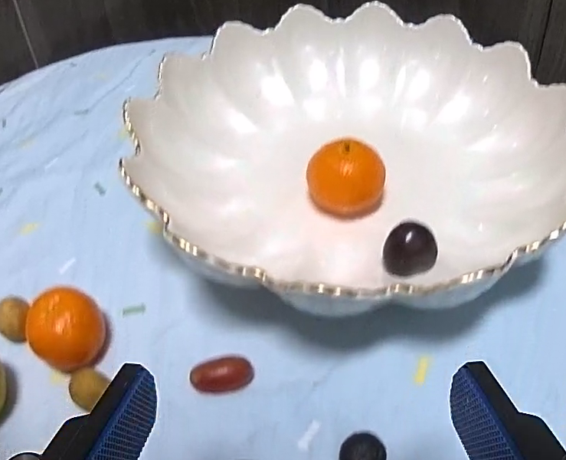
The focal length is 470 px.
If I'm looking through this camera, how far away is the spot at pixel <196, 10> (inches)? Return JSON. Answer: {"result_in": 23.5}
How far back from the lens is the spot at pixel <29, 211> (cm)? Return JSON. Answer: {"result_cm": 32.0}
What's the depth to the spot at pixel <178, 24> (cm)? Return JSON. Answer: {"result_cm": 59.9}
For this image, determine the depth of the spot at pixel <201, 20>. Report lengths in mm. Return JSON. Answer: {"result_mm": 613}
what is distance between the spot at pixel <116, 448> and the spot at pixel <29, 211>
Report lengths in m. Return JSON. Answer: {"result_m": 0.286}
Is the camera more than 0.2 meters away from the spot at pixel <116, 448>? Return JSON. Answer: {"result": false}
